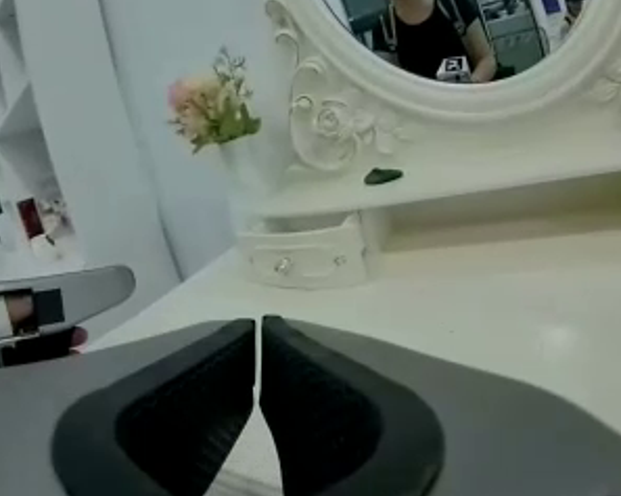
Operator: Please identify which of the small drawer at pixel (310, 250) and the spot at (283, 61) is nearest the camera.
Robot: The small drawer at pixel (310, 250).
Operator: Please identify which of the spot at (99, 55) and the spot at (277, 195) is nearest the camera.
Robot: The spot at (277, 195).
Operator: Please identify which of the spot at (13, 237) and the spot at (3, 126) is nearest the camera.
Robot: The spot at (3, 126).
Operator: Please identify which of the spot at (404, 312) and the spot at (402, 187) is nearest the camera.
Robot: The spot at (404, 312).
